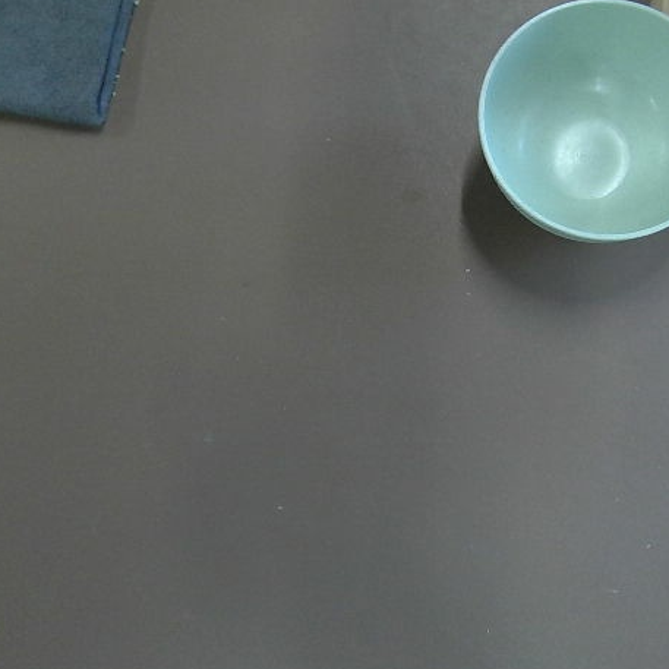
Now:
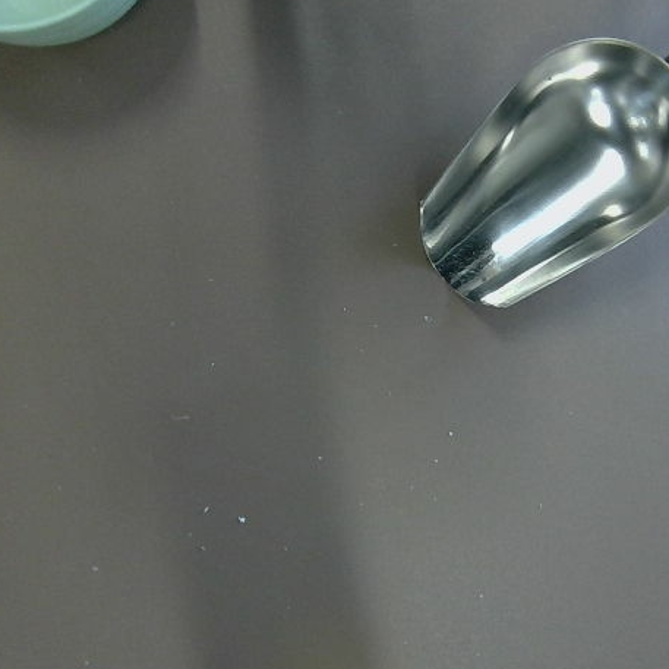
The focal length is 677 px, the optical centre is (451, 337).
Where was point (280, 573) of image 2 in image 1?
out of view
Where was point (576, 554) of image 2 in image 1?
out of view
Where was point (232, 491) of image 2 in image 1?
out of view
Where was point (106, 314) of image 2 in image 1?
[561, 478]
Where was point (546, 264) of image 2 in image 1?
out of view
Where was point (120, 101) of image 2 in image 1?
[607, 290]
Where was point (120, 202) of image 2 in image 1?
[591, 380]
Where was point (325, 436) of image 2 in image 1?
out of view
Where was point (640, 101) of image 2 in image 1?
out of view
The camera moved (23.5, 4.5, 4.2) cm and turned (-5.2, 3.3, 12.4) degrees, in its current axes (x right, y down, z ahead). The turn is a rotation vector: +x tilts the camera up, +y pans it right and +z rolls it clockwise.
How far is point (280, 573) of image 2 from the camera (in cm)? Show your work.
In image 1: out of view, so can't triangulate
Depth by eye ≈ 35.6 cm
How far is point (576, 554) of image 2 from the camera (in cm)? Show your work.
In image 1: out of view, so can't triangulate
Depth by eye ≈ 36.1 cm
